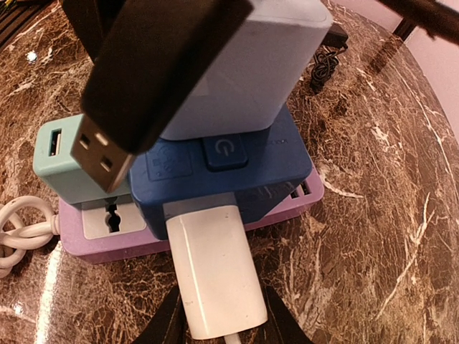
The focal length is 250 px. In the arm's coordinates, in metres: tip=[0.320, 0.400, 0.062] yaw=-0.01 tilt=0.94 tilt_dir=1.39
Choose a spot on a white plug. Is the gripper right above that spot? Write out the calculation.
White plug: at (219, 284)
Where the gripper would land: (223, 297)
Offset right in the image ≈ -0.007 m
Offset up in the image ≈ 0.005 m
Image right, in the arm's axes = (cos(yaw), sin(yaw)) = (cos(-0.01), sin(-0.01)) = (1.000, -0.010)
Image up, in the arm's axes = (-sin(yaw), cos(yaw)) = (0.010, 1.000)
Move = offset right · image right + offset up · image up = -0.007 · (1.000, -0.010) + 0.005 · (0.010, 1.000) = (-0.007, 0.005) m
New position = tip + move = (0.320, 0.400) + (-0.007, 0.005) = (0.313, 0.405) m
Distance to move = √((-0.007)² + 0.005²) = 0.009 m
Lined up (within 0.02 m)? 0.009 < 0.02, so yes
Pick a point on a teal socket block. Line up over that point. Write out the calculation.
Teal socket block: at (54, 165)
Where the gripper would land: (223, 297)
Offset right in the image ≈ -0.069 m
Offset up in the image ≈ 0.040 m
Image right, in the arm's axes = (cos(yaw), sin(yaw)) = (cos(-0.01), sin(-0.01)) = (1.000, -0.010)
Image up, in the arm's axes = (-sin(yaw), cos(yaw)) = (0.010, 1.000)
Move = offset right · image right + offset up · image up = -0.069 · (1.000, -0.010) + 0.040 · (0.010, 1.000) = (-0.069, 0.041) m
New position = tip + move = (0.320, 0.400) + (-0.069, 0.041) = (0.251, 0.441) m
Distance to move = √((-0.069)² + 0.041²) = 0.080 m
Lined up already (within 0.02 m)? 0.080 ≥ 0.02, so no
